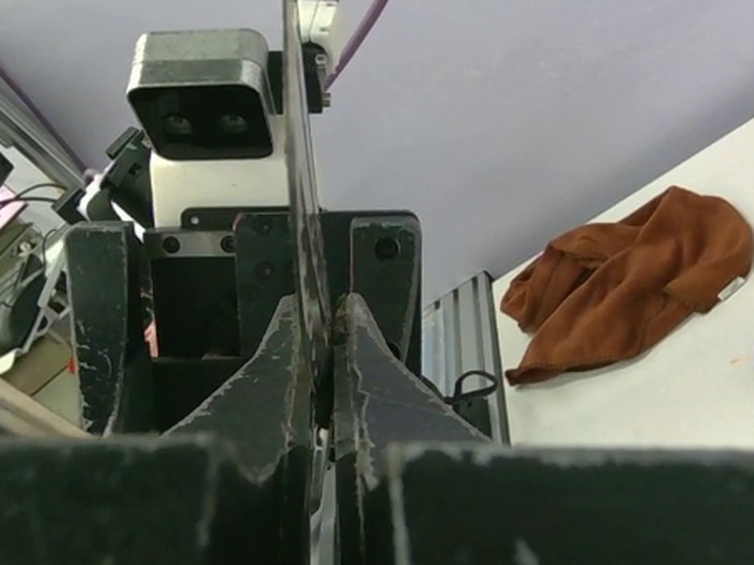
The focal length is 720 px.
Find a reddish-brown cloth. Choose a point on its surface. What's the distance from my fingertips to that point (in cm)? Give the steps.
Where the fingertips would meet: at (325, 307), depth ≈ 15.0 cm
Reddish-brown cloth: at (618, 281), depth ≈ 65.0 cm
Ahead = object depth − fingertip depth = 65.0 − 15.0 = 50.0 cm
Right of the fingertips ≈ 26.0 cm
Down from the fingertips ≈ 3.3 cm
Total distance = √(ahead² + right² + down²) = √(50.0² + 26.0² + 3.3²) = 56.5 cm
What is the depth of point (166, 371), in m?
0.24
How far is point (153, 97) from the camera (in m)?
0.22
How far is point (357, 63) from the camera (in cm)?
78.3
